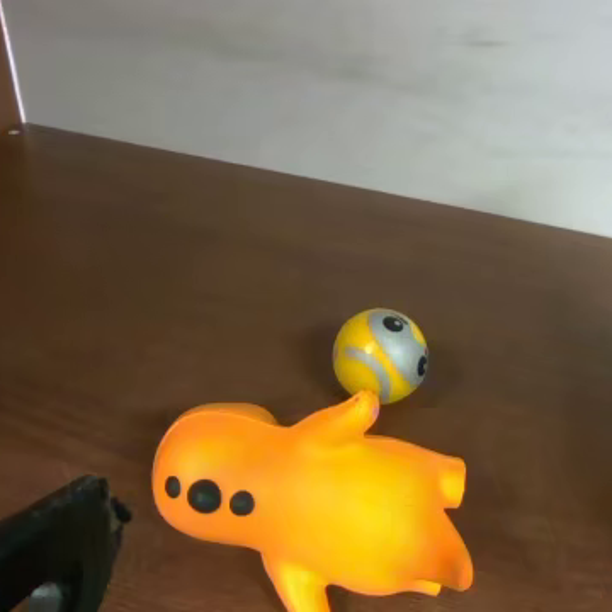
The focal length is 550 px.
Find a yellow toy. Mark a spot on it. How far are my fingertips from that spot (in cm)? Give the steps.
Where the fingertips would meet: at (379, 502), depth: about 9.5 cm
Yellow toy: at (327, 495), depth: about 22.2 cm
Forward = object depth - fingertip depth = 22.2 - 9.5 = 12.7 cm
Right of the fingertips: about -2.2 cm
Down from the fingertips: about 4.2 cm
Straight-line distance = sqrt(forward^2 + right^2 + down^2) = sqrt(12.7^2 + (-2.2)^2 + 4.2^2) = 13.6 cm
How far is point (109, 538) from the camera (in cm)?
9.4
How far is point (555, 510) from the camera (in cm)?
29.9
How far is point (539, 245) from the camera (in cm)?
57.0
